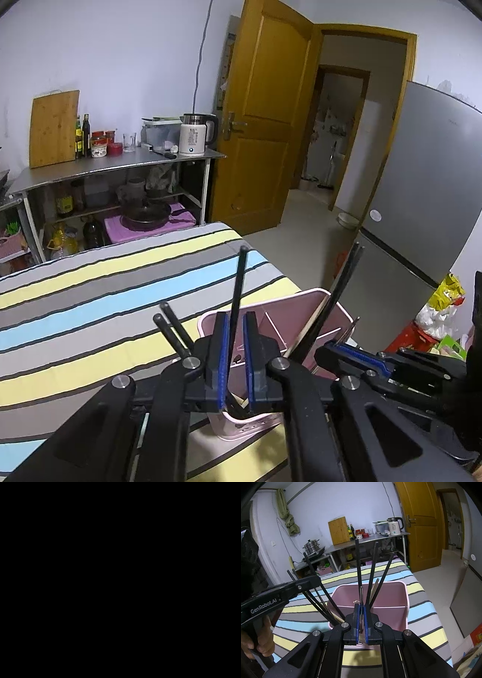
Which is closer to the camera if you compare the point at column 347, row 639 and the thin metal utensil handle at column 360, row 593?
Answer: The point at column 347, row 639, I think.
Which is further into the scene, the point at column 409, row 558 or the point at column 386, row 523?
Answer: The point at column 409, row 558, I'd say.
Estimate the camera's range to the point at column 346, row 533.
Answer: It's 132.4 cm away.
At what distance from the camera does the point at column 377, row 524 appear?
Answer: 114.6 cm, roughly.
depth of the point at column 307, row 575
Answer: The camera is 139.2 cm from the point at column 307, row 575.
Report the depth value at the point at column 369, row 510.
Answer: Close to 116.0 cm.
